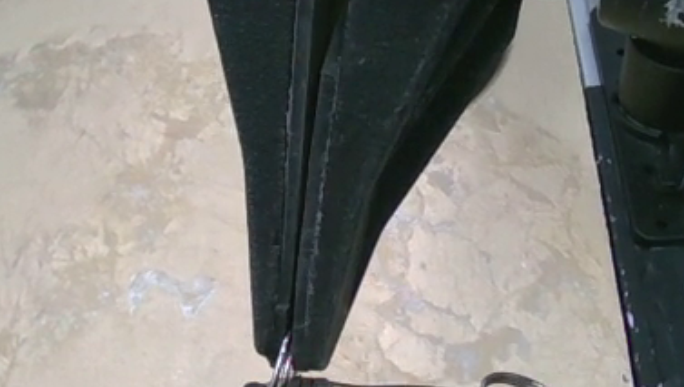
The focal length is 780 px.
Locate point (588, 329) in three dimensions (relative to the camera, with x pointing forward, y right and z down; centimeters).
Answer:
(42.2, 13.4, 7.5)

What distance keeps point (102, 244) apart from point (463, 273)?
0.768ft

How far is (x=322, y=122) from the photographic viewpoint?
109 mm

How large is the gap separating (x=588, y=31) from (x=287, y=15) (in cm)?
50.4

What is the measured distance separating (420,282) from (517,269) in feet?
0.19

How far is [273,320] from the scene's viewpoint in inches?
4.98

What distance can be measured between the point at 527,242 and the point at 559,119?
0.10 meters

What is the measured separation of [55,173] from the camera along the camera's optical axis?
55.4cm

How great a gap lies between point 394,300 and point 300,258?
13.21 inches

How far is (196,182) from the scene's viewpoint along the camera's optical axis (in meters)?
0.53

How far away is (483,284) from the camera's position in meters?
0.45

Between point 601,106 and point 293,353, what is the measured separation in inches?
17.09

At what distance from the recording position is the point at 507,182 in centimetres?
49.1

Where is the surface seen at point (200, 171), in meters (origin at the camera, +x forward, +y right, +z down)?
(0.535, -0.097, -0.014)

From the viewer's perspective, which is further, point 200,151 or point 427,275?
point 200,151

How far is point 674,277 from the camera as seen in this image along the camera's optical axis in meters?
0.43

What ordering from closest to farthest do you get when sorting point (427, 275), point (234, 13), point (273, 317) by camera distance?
point (234, 13), point (273, 317), point (427, 275)

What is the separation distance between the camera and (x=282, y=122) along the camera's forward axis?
11.0 centimetres

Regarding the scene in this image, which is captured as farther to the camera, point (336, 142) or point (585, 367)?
point (585, 367)

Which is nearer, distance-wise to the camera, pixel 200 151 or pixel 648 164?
pixel 648 164

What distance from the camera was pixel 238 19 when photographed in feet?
0.34

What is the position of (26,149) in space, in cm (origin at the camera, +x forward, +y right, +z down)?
(57.4, -23.3, -3.1)

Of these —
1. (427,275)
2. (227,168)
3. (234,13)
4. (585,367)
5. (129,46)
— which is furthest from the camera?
(129,46)
